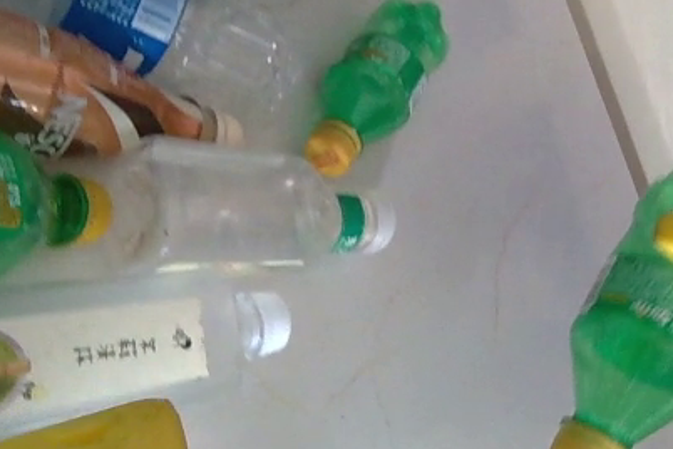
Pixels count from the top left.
[request] False or true: from the camera, it is false that the loose green bottle seen at (384, 79) is right of the white-labelled bottle seen at (66, 364)?
[reply] False.
[request] Tallying items from right to left across the image, does the white-labelled bottle seen at (66, 364) get tallied before the loose green bottle seen at (384, 79)?
[reply] No.
[request] Moving at the same steady speed straight from the camera, which could the gripper reach first, the white-labelled bottle seen at (66, 364) or the loose green bottle seen at (384, 79)?
[reply] The white-labelled bottle.
[request] If you slide a card upward over the picture from the bottom, which of the white-labelled bottle seen at (66, 364) or the loose green bottle seen at (384, 79) disappears later?
[reply] The loose green bottle.
